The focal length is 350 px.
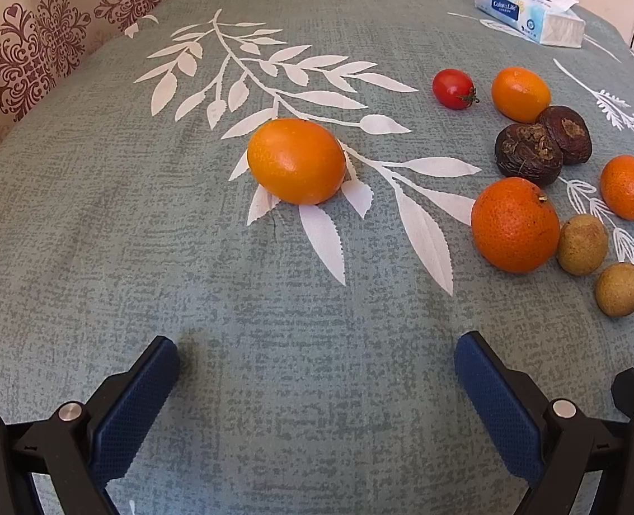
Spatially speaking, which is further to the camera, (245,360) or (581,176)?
(581,176)

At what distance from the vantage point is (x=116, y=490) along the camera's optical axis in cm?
8.4

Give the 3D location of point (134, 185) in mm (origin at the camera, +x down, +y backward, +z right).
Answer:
(-37, -163, -98)

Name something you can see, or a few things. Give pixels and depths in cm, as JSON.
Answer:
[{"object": "cherry tomato", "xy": [454, 88], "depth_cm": 18.2}, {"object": "lone orange", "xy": [296, 160], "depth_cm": 13.6}]

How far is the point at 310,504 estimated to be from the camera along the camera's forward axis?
0.086 metres

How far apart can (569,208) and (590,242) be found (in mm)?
44

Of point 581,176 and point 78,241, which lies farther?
point 581,176

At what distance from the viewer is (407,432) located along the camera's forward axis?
98 millimetres

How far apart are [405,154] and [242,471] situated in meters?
0.161

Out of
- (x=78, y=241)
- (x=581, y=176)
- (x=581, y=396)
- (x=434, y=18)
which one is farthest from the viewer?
(x=434, y=18)

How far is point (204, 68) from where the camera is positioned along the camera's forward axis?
0.757ft

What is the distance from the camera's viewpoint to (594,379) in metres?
0.098

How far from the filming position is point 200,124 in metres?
0.193

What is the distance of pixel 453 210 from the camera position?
150mm

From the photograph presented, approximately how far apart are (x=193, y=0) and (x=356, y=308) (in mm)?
472

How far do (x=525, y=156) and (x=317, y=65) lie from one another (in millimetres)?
162

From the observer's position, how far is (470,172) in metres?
0.163

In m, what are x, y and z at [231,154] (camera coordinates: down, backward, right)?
(-0.055, -0.176, -0.046)
